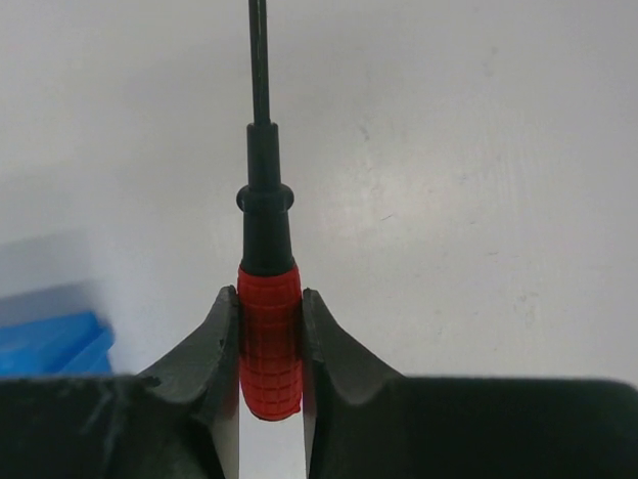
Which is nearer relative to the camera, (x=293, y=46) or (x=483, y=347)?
(x=293, y=46)

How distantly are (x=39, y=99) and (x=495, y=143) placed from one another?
1.173 feet

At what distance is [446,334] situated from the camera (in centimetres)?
37.9

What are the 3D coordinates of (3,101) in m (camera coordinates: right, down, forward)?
(-0.249, -0.109, 0.325)

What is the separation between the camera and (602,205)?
36.8 cm

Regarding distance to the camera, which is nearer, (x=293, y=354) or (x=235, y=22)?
(x=293, y=354)

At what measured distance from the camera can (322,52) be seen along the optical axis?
33.4cm

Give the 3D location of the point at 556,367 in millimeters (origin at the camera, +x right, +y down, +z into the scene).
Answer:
(200, 109, 390)

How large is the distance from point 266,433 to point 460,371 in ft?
0.580

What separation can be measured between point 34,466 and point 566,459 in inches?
1.47

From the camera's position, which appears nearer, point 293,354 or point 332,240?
point 293,354

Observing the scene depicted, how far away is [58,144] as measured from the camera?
33.3 centimetres

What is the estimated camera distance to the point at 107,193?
342 millimetres

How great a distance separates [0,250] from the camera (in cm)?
34.4

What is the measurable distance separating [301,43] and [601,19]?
0.726 ft

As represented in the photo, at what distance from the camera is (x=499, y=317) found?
1.245 feet

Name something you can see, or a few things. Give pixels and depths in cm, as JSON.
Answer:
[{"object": "screwdriver", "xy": [269, 348], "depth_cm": 13.0}]

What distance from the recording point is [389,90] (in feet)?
1.123
